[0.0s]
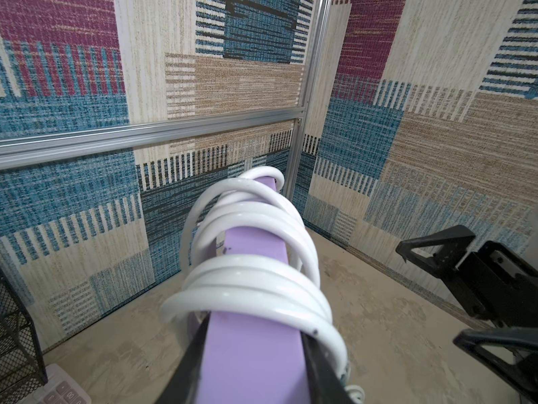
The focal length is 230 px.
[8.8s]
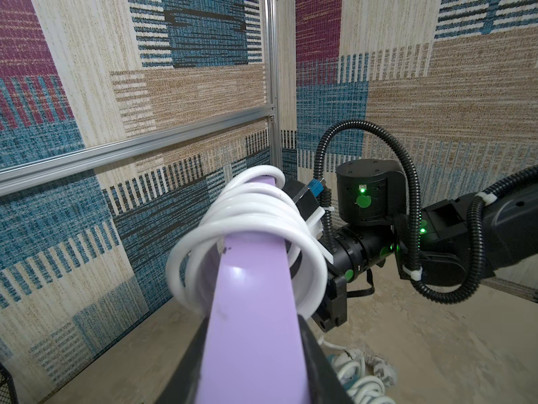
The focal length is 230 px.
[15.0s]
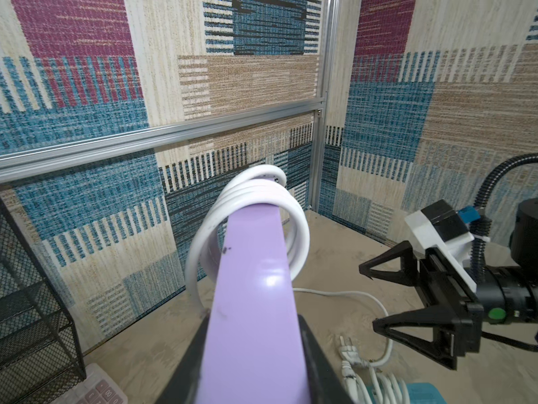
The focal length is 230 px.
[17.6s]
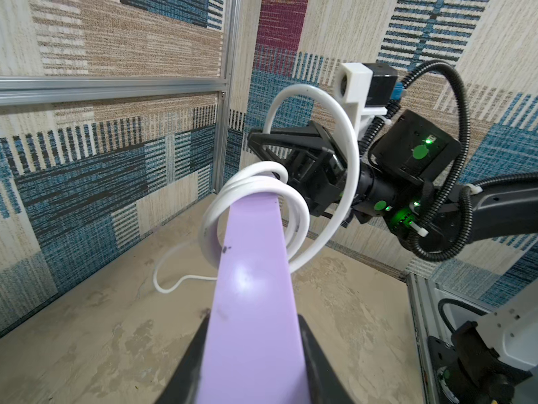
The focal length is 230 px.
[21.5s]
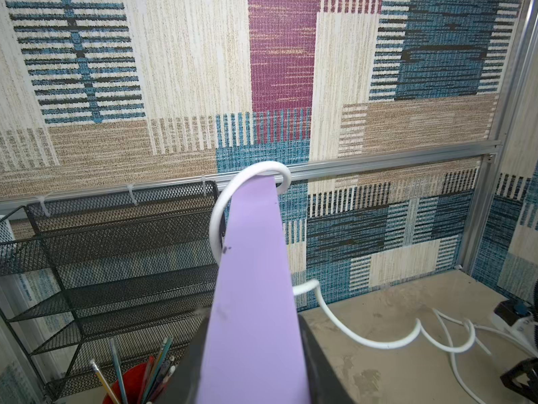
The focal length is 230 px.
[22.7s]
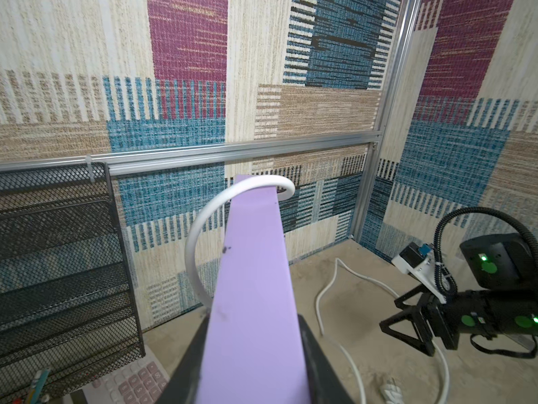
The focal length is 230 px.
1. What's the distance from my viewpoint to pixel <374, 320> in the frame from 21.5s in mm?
613
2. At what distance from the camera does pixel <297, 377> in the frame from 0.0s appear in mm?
66
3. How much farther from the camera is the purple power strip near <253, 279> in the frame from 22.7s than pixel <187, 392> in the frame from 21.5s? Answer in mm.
35
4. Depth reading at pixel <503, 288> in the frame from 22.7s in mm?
339
